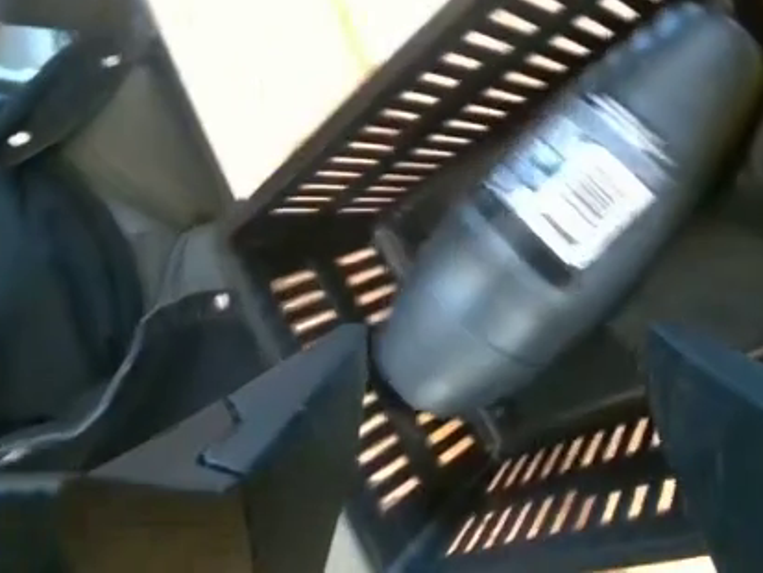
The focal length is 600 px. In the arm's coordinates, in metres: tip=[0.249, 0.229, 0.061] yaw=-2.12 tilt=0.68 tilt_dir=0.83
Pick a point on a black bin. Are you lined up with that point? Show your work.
Black bin: pixel (562, 505)
Where the gripper would land if lowered straight down: (591, 296)
Offset right in the picture ≈ -0.005 m
Offset up in the picture ≈ -0.057 m
Picture right, in the arm's axes = (cos(yaw), sin(yaw)) = (cos(-2.12), sin(-2.12)) = (-0.522, -0.853)
Picture up, in the arm's axes = (-sin(yaw), cos(yaw)) = (0.853, -0.522)
Move = offset right · picture right + offset up · picture up = -0.005 · (-0.522, -0.853) + (-0.057) · (0.853, -0.522) = (-0.046, 0.034) m
New position = tip + move = (0.249, 0.229) + (-0.046, 0.034) = (0.203, 0.263) m
Length of the move = √((-0.046)² + 0.034²) = 0.057 m
Lined up (within 0.02 m)? 0.057 ≥ 0.02, so no
